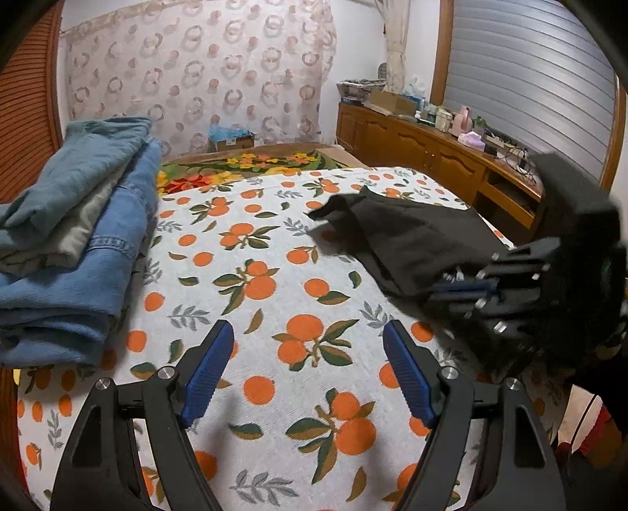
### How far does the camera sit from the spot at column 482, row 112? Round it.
112 centimeters

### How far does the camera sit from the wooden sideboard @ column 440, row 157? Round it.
119 centimeters

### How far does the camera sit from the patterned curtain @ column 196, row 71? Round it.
124 centimeters

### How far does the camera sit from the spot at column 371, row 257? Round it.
23 centimeters

